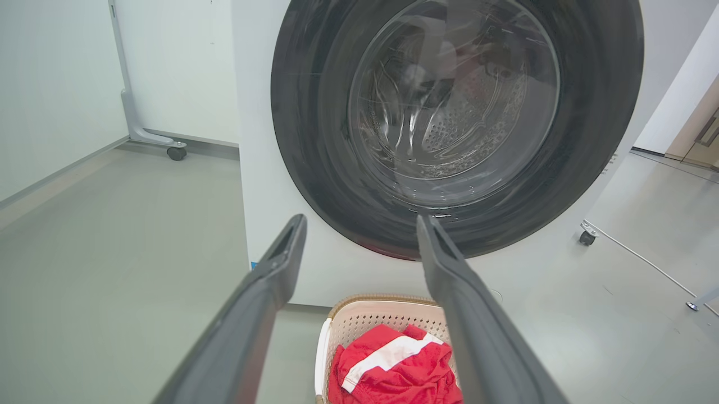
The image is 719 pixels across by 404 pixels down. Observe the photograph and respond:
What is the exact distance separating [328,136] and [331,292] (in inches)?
13.87

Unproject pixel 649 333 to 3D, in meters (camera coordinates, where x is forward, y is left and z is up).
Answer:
(0.807, -0.908, -0.376)

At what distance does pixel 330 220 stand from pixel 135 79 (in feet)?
3.090

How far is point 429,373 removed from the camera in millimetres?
482

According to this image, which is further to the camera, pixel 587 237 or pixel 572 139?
pixel 587 237

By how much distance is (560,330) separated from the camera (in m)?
0.757

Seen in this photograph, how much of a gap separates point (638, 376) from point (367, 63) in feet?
3.326

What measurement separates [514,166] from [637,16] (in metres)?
0.231

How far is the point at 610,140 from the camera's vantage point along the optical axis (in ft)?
1.260

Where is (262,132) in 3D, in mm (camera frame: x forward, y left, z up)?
(400, 145, 121)

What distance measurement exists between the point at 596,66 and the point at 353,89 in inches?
12.61

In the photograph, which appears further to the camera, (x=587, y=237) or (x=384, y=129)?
(x=587, y=237)

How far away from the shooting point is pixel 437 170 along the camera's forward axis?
47.9cm

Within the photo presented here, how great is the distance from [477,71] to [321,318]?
57.6 centimetres

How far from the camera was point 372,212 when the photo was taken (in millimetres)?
457

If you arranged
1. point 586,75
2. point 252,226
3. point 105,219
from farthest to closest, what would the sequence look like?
point 105,219 > point 252,226 > point 586,75

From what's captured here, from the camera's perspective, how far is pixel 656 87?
1.168 feet

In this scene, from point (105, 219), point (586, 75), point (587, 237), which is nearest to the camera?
point (586, 75)

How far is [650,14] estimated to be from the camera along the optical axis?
306 millimetres

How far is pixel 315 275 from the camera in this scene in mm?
573

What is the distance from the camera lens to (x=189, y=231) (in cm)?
79.6

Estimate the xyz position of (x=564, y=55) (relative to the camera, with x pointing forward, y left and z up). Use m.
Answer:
(0.346, -0.266, 0.210)
